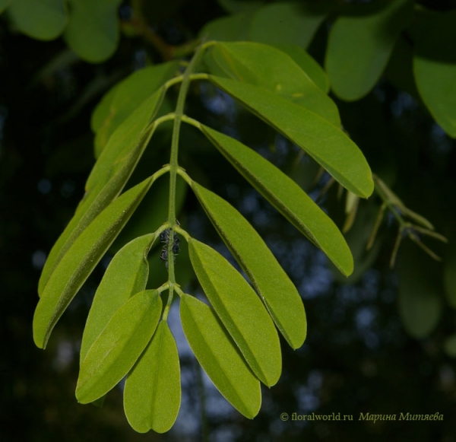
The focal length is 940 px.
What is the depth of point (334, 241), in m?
0.148
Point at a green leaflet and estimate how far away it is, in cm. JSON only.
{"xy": [106, 178], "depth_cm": 15.9}
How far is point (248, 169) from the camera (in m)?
0.155
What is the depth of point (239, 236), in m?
0.148
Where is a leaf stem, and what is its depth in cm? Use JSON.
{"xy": [175, 168], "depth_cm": 15.5}
